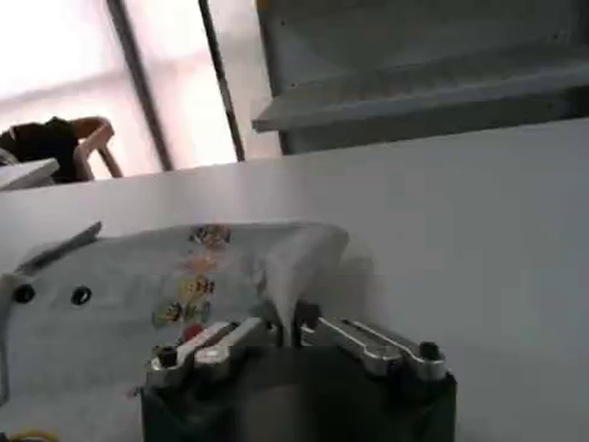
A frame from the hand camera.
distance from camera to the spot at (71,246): 34.2 cm.
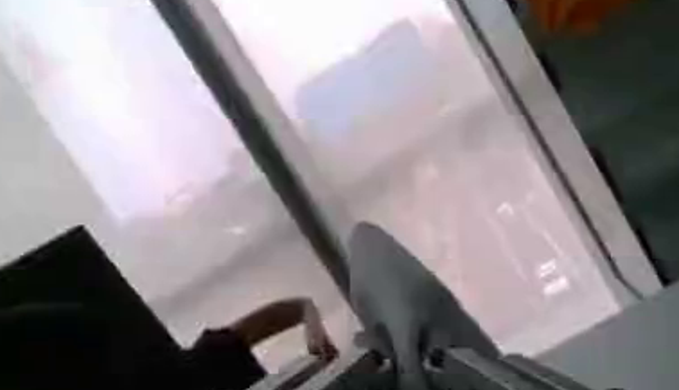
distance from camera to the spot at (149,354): 85.8 cm.
